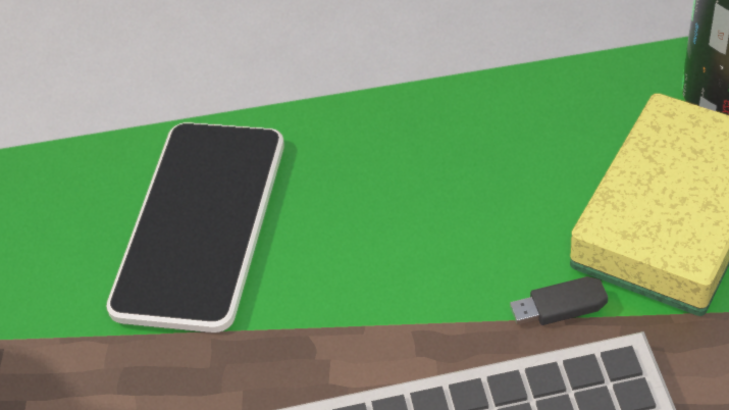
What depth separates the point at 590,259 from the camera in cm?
68.5

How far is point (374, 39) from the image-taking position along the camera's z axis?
198.5 cm

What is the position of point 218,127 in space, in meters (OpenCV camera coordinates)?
(-0.085, -0.045, 0.777)

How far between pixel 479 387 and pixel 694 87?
23.2 cm

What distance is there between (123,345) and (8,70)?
1401mm

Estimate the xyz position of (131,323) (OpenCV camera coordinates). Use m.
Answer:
(-0.122, 0.062, 0.697)

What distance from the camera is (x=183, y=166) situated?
2.490 ft

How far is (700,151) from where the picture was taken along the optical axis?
0.707 meters

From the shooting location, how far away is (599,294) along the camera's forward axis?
26.66 inches

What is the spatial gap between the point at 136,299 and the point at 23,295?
68 mm

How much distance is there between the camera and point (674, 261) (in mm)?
661

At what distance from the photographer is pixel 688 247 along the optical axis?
666 millimetres

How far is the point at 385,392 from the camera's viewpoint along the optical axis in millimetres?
643

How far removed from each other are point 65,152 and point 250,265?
0.147 metres

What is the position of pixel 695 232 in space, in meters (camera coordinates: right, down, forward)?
(0.168, 0.014, 0.672)

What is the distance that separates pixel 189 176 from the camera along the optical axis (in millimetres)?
753
